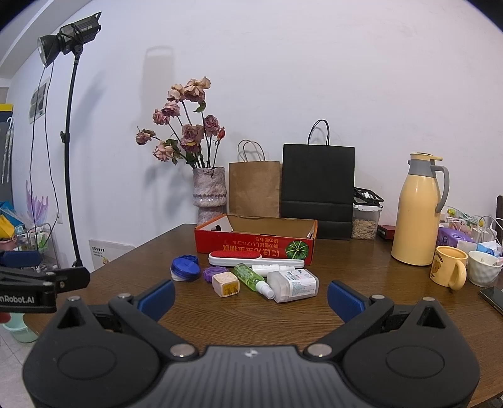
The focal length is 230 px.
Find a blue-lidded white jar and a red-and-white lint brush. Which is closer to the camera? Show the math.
Blue-lidded white jar: at (185, 270), depth ≈ 48.0 cm
Red-and-white lint brush: at (254, 258), depth ≈ 56.9 cm
Comparison: 48.0 < 56.9
Closer: blue-lidded white jar
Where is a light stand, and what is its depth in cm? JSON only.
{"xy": [68, 163], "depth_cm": 73.8}
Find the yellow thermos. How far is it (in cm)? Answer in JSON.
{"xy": [416, 210], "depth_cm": 52.0}
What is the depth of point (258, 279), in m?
0.45
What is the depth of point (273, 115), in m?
0.85
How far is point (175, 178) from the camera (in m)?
1.01
